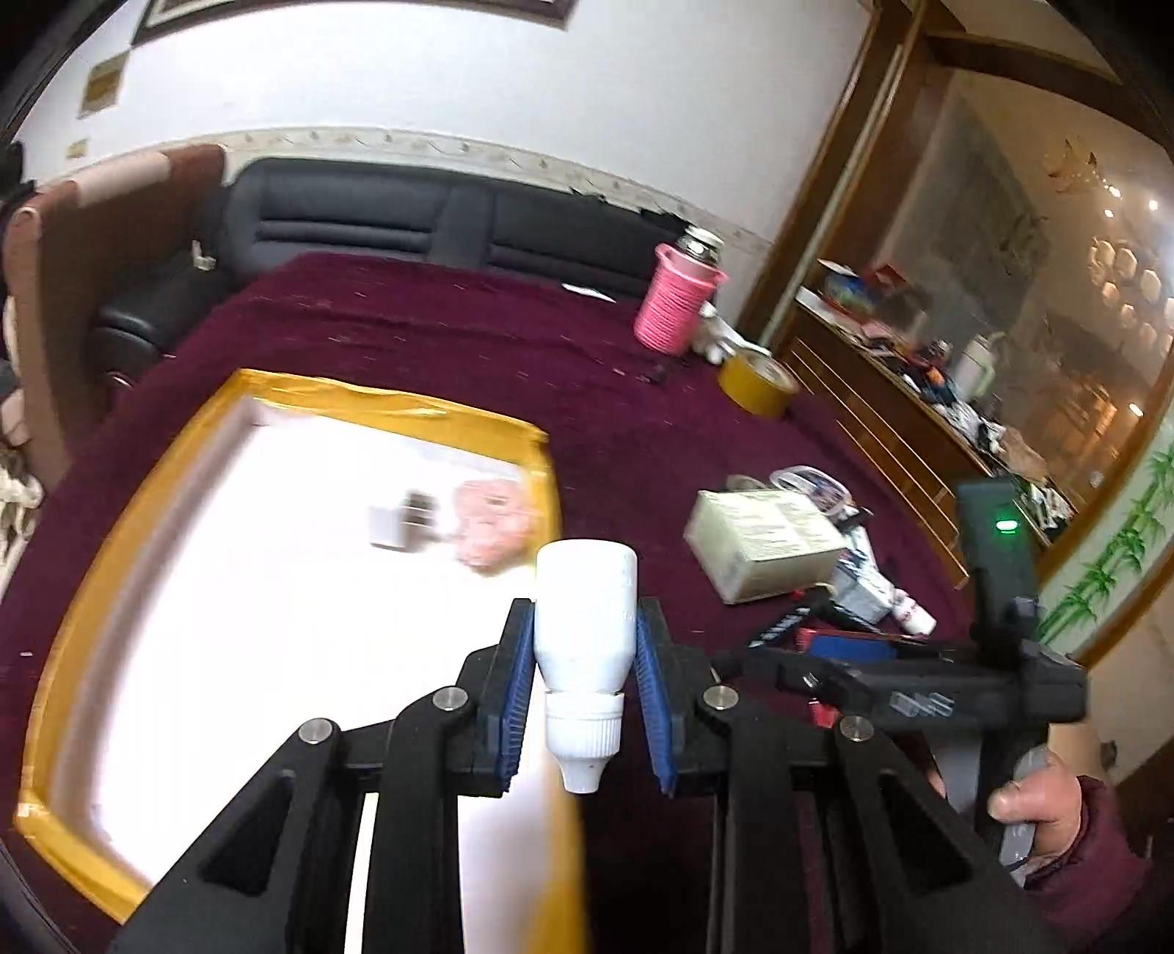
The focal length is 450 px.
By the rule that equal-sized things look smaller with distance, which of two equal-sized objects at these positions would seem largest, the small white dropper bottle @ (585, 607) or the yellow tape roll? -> the small white dropper bottle
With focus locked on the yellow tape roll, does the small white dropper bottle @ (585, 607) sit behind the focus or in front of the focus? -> in front of the focus
